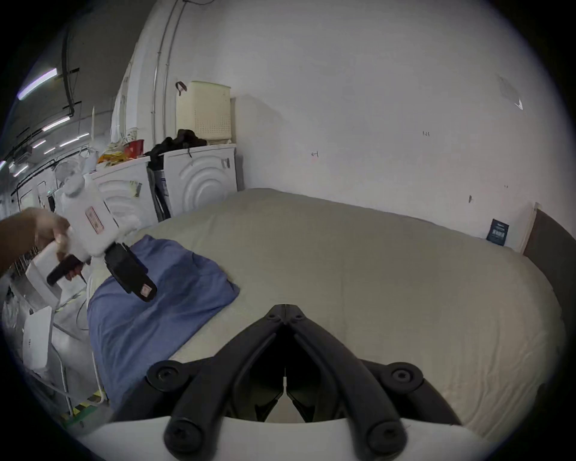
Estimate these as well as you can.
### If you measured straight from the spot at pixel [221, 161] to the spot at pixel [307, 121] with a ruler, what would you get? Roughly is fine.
approximately 63 centimeters

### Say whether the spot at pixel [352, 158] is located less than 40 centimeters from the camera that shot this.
no

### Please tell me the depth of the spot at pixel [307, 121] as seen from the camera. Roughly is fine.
approximately 92 centimeters

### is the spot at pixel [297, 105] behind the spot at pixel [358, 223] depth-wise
yes

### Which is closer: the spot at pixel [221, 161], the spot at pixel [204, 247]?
the spot at pixel [204, 247]

